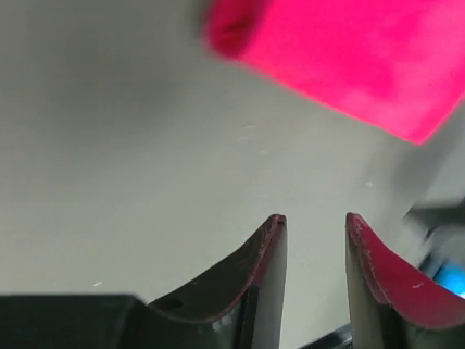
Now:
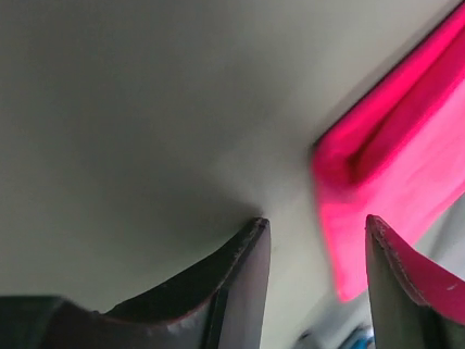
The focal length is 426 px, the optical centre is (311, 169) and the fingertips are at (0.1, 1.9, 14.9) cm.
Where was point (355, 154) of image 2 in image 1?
[238, 21]
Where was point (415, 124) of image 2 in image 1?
out of view
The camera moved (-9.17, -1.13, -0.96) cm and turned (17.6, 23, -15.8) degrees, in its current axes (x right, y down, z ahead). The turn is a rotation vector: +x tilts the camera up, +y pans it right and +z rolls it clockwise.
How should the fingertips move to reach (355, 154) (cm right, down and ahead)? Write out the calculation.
Same point in image 1: (238, 21)
Lens distortion: small
Without the rotation = (238, 21) rotated by (-17.6, -23, 15.8) degrees = (83, 107)
Shift in x = 83 - 355 = -272 px
Pixels from centre = 83 - 311 = -228 px
Depth = (focal length * move right - pixels from centre * move ahead) / shift = (426 * (-9.17) - (-228) * (-0.96)) / (-272) = (-3906.42 - 218.88) / (-272) = -4125.3 / (-272) = 15.2 cm
Right of the camera = (x - centre x) * depth / focal length = (355 - 311) * 15.2 / 426 = 1.6 cm
Down from the camera = (y - centre y) * depth / focal length = (154 - 169) * 15.2 / 426 = -0.5 cm
Offset = (right, down, depth) - fingertips = (1.6, -0.5, 15.2) - (0.1, 1.9, 14.9) = (1.5, -2.4, 0.3) cm
If I closed now, would that point be between the fingertips? no
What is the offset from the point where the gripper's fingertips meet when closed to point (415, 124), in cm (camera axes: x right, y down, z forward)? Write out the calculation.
Same point in image 1: out of view, so can't triangulate
Depth ~ 14.9 cm
Right of the camera = (x - centre x) * depth / focal length = (415 - 311) * 14.9 / 426 = 3.6 cm
Down from the camera = (y - centre y) * depth / focal length = (124 - 169) * 14.9 / 426 = -1.6 cm
Offset = (right, down, depth) - fingertips = (3.6, -1.6, 14.9) - (0.1, 1.9, 14.9) = (3.5, -3.5, 0.0) cm
If I closed now, would that point be between the fingertips? no
